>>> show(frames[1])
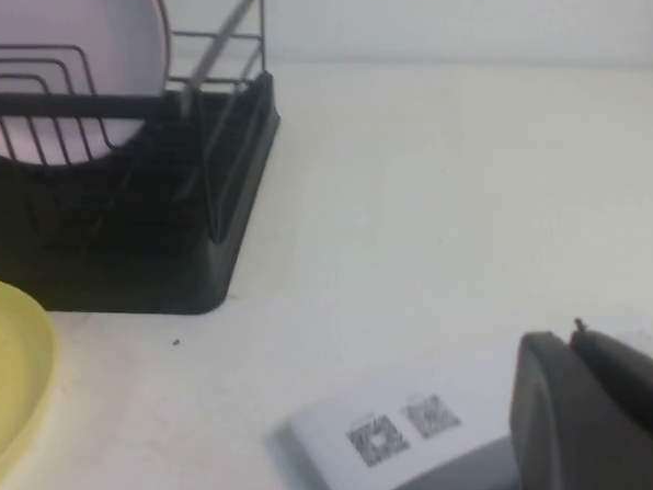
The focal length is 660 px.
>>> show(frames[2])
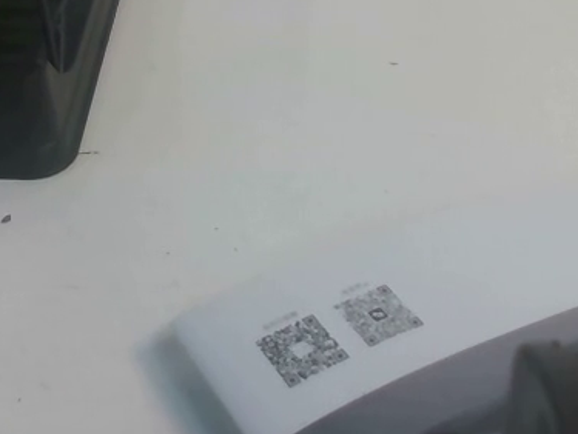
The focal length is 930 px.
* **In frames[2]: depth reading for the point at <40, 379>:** 28 cm
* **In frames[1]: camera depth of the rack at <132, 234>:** 37 cm
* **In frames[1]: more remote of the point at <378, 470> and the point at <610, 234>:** The point at <610, 234>
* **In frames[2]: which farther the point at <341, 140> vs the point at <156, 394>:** The point at <341, 140>
